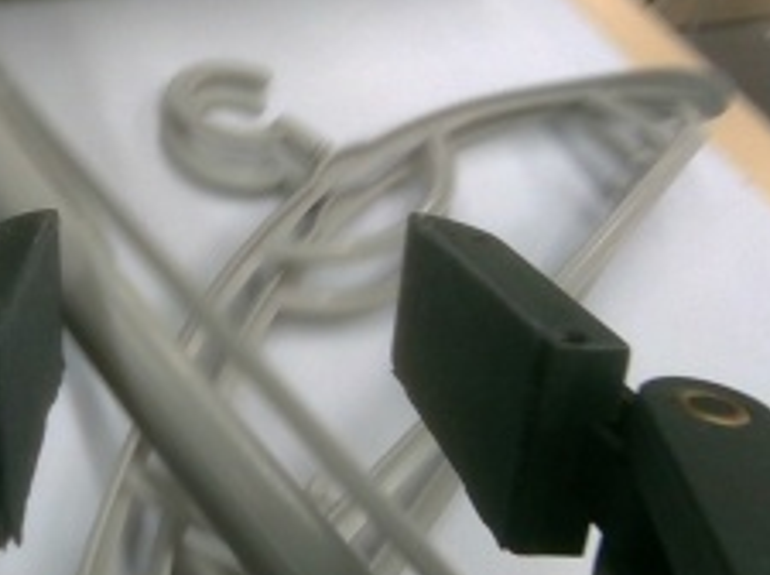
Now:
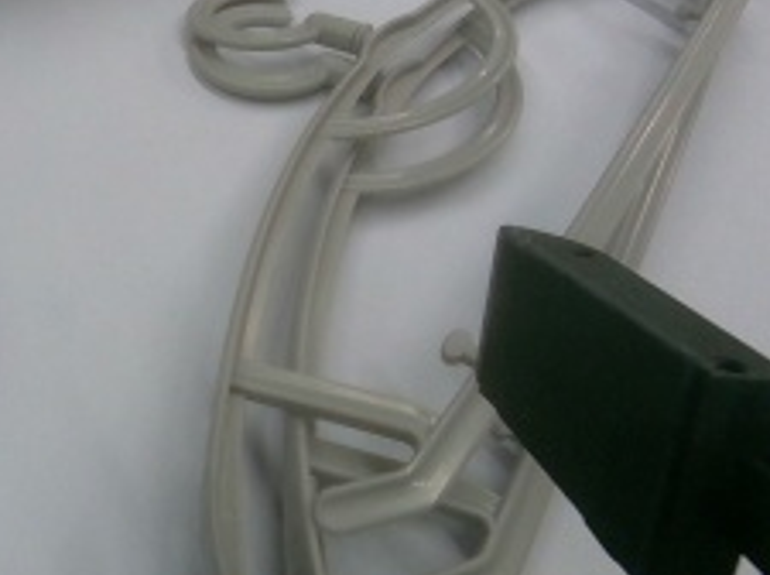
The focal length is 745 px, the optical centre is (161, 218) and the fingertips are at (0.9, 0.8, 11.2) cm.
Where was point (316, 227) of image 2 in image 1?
[237, 329]
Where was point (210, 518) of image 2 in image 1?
out of view
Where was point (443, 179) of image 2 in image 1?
[358, 308]
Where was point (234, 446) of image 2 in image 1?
[116, 528]
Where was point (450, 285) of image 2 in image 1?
[339, 410]
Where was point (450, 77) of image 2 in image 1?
[393, 201]
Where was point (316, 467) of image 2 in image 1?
[178, 567]
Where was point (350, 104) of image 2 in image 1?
[296, 218]
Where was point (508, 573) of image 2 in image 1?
out of view
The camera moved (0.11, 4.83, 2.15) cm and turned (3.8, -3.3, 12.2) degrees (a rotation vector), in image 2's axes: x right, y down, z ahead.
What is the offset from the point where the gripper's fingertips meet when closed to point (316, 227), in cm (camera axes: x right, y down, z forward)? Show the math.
In image 1: (237, 329)
Lens distortion: small
Without the rotation = (237, 329) rotated by (-3.8, 3.3, -12.2) degrees = (309, 357)
Disparity in y = 357 - 227 = 130 px
Pixels from centre = 357 - 218 = 139 px
Depth = (focal length · move down - pixels from centre · move ahead) / disparity = (745 · 4.83 - 139 · 2.15) / 130 = (3598.35 - 298.85) / 130 = 3299.5 / 130 = 25.4 cm
Right of the camera = (x - centre x) · depth / focal length = (316 - 161) · 25.4 / 745 = 5.3 cm
Down from the camera = (y - centre y) · depth / focal length = (227 - 218) · 25.4 / 745 = 0.3 cm
From the fingertips = (right, down, depth) - fingertips = (5.3, 0.3, 25.4) - (0.9, 0.8, 11.2) = (4.4, -0.5, 14.2) cm
Between the fingers? no
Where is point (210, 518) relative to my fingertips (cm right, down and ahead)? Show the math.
In image 1: out of view, so can't triangulate
Depth by eye ≈ 18.3 cm
Right of the camera = (x - centre x) · depth / focal length = (210 - 161) · 18.3 / 745 = 1.2 cm
Down from the camera = (y - centre y) · depth / focal length = (518 - 218) · 18.3 / 745 = 7.4 cm
From the fingertips = (right, down, depth) - fingertips = (1.2, 7.4, 18.3) - (0.9, 0.8, 11.2) = (0.3, 6.6, 7.1) cm
Between the fingers? no
